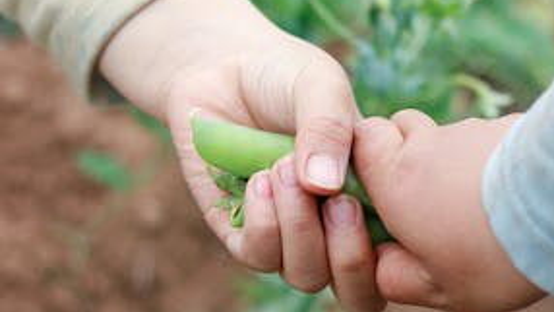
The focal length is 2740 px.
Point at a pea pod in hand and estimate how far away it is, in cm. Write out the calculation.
Position in the image: (256, 157)
Opposite edges: (192, 136), (390, 235)
Span in pixels = √((390 - 192)² + (235 - 136)²) = 221 px
Actual span ≈ 6.3 cm
Depth = focal length · actual span / span in pixels = 2740 · 6.3 / 221 = 78.1 cm
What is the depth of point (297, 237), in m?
0.772
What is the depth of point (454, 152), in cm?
76.3
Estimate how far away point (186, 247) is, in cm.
113.8
